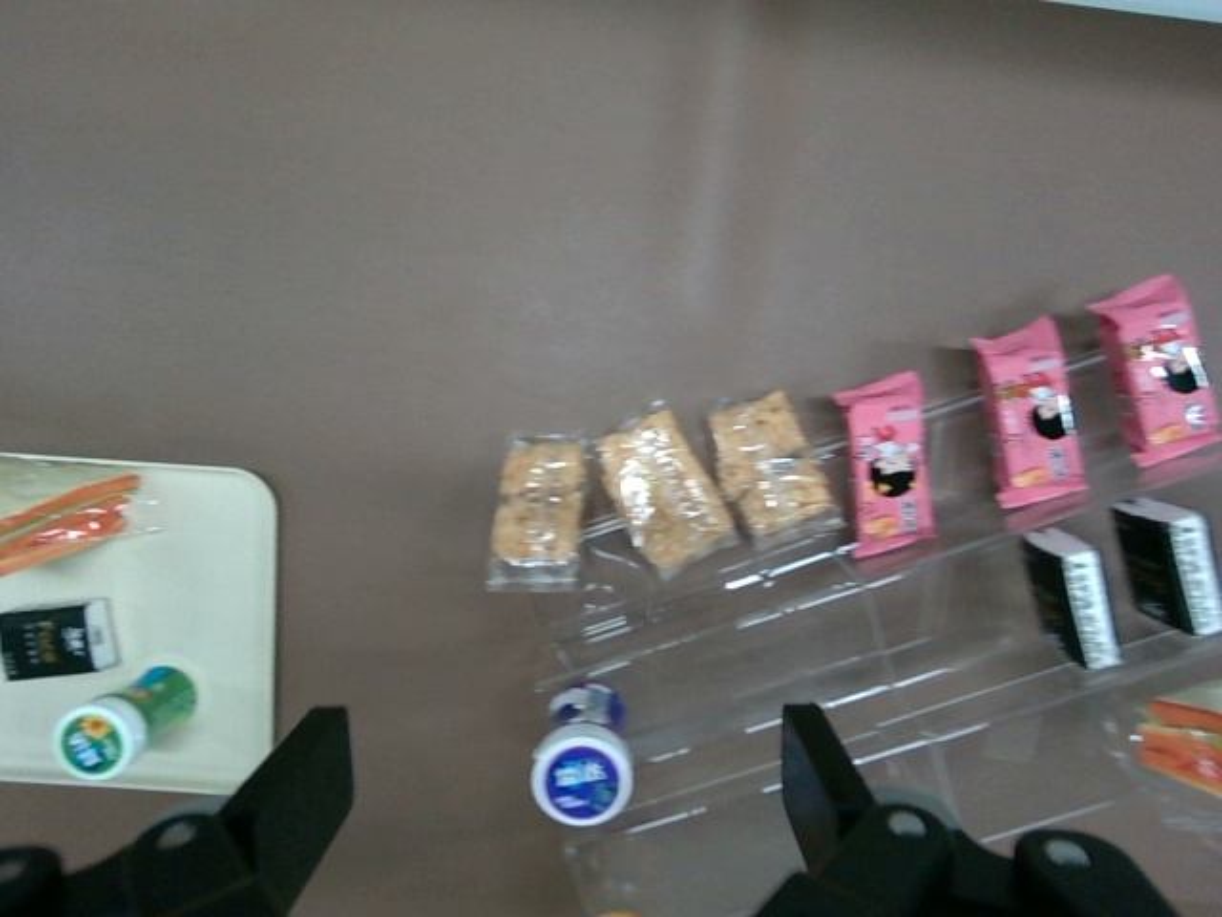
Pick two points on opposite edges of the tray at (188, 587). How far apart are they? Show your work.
True span ~ 26.8 cm
Edges: (135, 787), (140, 462)
Apparent span = sqrt((140 - 135)**2 + (787 - 462)**2) = 325 px
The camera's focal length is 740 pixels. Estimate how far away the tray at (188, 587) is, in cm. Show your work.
Distance = focal length * true span / apparent span = 740 * 26.8 / 325 = 61.0 cm
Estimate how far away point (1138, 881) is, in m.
0.09
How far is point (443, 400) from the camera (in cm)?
56.9
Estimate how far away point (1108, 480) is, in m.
0.54
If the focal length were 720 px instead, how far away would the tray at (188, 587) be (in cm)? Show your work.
Distance = focal length * true span / apparent span = 720 * 26.8 / 325 = 59.4 cm
